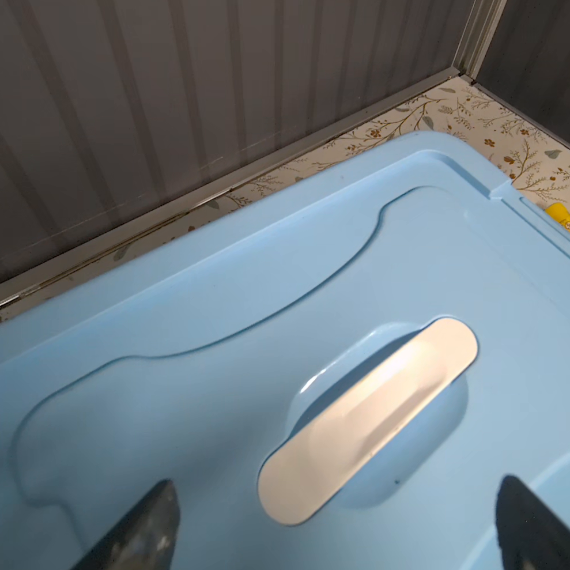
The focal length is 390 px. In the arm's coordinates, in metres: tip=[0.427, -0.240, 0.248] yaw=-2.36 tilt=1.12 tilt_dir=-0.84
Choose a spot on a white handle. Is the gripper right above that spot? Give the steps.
White handle: pixel (314, 464)
Where the gripper would land: (319, 531)
Gap right in the image ≈ -0.001 m
Gap up in the image ≈ 0.020 m
Image right, in the arm's axes = (cos(yaw), sin(yaw)) = (cos(-2.36), sin(-2.36)) = (-0.710, -0.704)
Image up, in the arm's axes = (-sin(yaw), cos(yaw)) = (0.704, -0.710)
Move = gap right * image right + gap up * image up = -0.001 * (-0.710, -0.704) + 0.020 * (0.704, -0.710) = (0.015, -0.013) m
Target = tip + move = (0.427, -0.240) + (0.015, -0.013) = (0.442, -0.253) m
Length of the move = sqrt(0.015^2 + (-0.013)^2) = 0.01985 m
Lined up (within 0.02 m)? 0.01985 < 0.02, so yes
